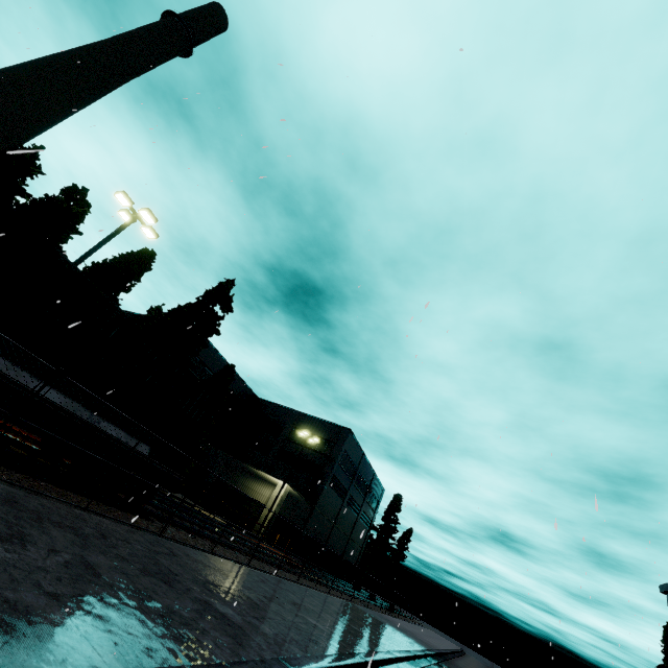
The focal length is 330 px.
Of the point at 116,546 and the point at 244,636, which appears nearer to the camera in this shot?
the point at 244,636

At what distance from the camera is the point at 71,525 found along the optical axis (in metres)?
5.94

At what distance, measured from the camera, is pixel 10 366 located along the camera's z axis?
712 centimetres

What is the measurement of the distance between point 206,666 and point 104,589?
5.43 feet

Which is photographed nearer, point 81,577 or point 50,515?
point 81,577

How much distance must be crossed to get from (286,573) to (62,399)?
14.7m

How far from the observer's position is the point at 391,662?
36.6 feet

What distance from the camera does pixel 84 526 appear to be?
6.28 meters

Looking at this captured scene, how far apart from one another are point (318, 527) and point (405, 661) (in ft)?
95.5

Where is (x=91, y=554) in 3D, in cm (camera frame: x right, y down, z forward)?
(-375, 341, 516)

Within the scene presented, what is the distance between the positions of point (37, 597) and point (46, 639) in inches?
28.1

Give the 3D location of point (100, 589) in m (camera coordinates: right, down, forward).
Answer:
(-2.96, 3.24, 4.24)

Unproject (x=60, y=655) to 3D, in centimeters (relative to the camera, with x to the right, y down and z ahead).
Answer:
(-224, 263, 272)

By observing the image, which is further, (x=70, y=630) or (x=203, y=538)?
(x=203, y=538)

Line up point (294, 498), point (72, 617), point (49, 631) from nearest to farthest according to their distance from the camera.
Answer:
point (49, 631)
point (72, 617)
point (294, 498)

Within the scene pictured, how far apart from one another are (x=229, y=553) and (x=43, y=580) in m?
11.2

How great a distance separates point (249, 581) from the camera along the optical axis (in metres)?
10.0

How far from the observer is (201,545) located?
11680 millimetres

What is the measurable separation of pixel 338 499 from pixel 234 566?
117 feet

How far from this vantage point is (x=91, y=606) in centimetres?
371

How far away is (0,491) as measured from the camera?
18.4 ft

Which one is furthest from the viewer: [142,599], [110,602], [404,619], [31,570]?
[404,619]

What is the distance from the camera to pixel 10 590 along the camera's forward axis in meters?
3.19
